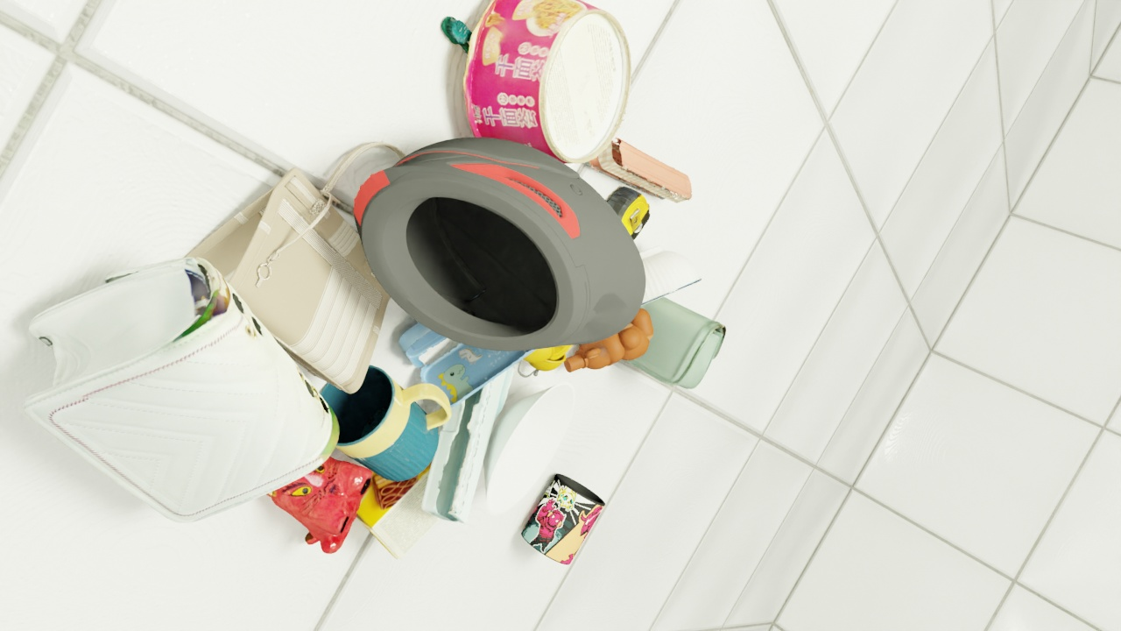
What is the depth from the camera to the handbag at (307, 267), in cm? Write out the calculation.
Opposite edges: (402, 152), (250, 309)
Physical size across the view ≈ 18.7 cm
Apparent size = √((402 - 250)² + (309 - 152)²) = 219 px
Focal length ≈ 800 px
Distance from the camera = focal length · physical size / apparent size = 800 · 18.7 / 219 = 68.3 cm
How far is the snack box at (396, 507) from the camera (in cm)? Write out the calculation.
Opposite edges: (427, 468), (395, 558)
Physical size across the view ≈ 10.3 cm
Apparent size = √((427 - 395)² + (558 - 468)²) = 96 px
Distance from the camera = focal length · physical size / apparent size = 800 · 10.3 / 96 = 85.8 cm
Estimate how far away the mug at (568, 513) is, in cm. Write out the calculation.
Opposite edges: (582, 485), (540, 553)
Physical size across the view ≈ 11.5 cm
Apparent size = √((582 - 540)² + (553 - 485)²) = 80 px
Distance from the camera = focal length · physical size / apparent size = 800 · 11.5 / 80 = 115.0 cm
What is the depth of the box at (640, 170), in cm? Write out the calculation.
Opposite edges: (602, 152), (690, 198)
Physical size across the view ≈ 12.0 cm
Apparent size = √((690 - 602)² + (198 - 152)²) = 99 px
Distance from the camera = focal length · physical size / apparent size = 800 · 12.0 / 99 = 97.0 cm
